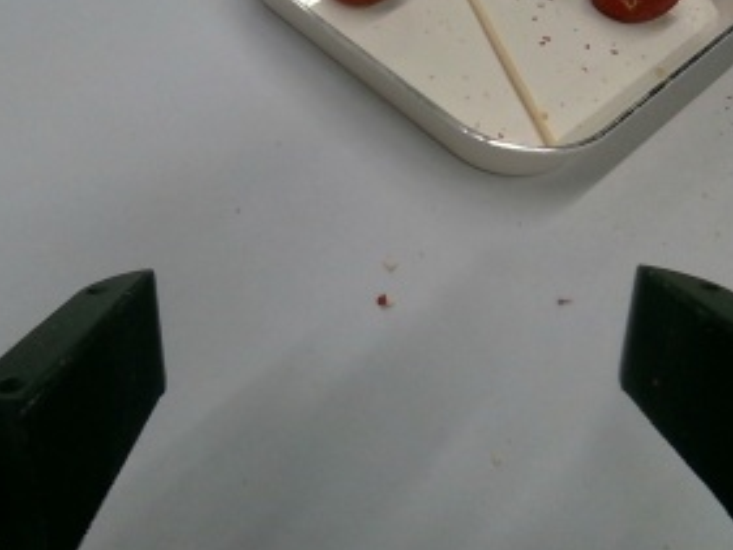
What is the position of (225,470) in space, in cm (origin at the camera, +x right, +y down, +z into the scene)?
(-3.1, 4.3, 12.2)

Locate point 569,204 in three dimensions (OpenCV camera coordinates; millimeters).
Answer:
(59, -21, 167)

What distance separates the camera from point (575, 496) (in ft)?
0.413

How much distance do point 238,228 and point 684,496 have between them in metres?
0.124

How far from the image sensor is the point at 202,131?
17.0 cm

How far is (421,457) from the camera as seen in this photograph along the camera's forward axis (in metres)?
0.128

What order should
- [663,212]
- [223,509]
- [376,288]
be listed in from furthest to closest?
[663,212] > [376,288] > [223,509]

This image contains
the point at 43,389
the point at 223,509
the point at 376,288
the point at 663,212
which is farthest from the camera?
the point at 663,212

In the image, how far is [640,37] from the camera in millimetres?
204

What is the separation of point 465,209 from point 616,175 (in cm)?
5.0

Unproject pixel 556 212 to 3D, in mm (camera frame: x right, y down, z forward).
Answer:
(54, -18, 165)

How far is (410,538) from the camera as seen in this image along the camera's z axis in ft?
0.390

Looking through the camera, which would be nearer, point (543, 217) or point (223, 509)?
point (223, 509)

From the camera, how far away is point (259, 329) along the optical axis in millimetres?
139

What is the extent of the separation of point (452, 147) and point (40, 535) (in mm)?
139

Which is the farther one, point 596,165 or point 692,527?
point 596,165

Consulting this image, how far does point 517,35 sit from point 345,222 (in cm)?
10.0

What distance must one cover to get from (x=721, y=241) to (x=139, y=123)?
174mm

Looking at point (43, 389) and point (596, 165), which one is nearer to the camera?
point (43, 389)

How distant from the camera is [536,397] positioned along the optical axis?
137 mm

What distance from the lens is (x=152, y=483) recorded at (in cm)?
11.9

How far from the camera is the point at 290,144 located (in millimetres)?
171
